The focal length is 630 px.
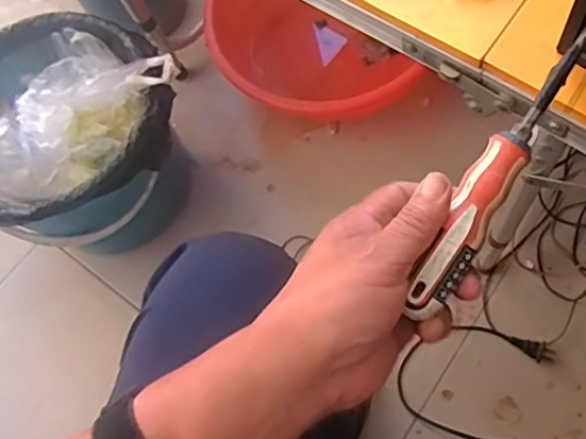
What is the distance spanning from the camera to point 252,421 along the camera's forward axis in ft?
1.033

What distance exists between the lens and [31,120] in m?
0.800

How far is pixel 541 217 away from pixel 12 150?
0.698 meters

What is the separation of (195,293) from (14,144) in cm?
41.9

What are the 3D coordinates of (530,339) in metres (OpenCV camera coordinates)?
(0.319, 0.160, 0.827)

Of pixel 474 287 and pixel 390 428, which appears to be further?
pixel 390 428

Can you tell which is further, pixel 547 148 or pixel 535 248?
pixel 535 248

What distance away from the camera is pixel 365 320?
0.309 metres

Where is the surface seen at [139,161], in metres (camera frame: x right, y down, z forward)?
(-0.181, -0.074, 0.797)

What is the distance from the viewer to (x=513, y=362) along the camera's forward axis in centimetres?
81.8

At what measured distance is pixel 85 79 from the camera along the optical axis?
0.778 meters

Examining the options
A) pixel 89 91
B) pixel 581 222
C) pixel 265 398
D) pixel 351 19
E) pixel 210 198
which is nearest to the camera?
pixel 265 398

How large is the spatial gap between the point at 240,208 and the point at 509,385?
0.469m

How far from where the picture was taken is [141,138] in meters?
0.785

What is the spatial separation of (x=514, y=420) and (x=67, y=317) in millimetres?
675

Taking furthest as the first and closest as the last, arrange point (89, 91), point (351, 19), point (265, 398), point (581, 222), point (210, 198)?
point (210, 198) > point (581, 222) > point (89, 91) > point (351, 19) > point (265, 398)

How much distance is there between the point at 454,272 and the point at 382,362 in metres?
0.061

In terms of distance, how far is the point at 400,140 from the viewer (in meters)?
0.974

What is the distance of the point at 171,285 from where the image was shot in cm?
48.9

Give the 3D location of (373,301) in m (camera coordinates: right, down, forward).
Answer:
(0.041, 0.039, 0.310)

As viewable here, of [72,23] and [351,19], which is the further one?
[72,23]

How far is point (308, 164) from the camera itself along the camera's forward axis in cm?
99.1

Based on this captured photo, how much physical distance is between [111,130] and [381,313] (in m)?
0.605
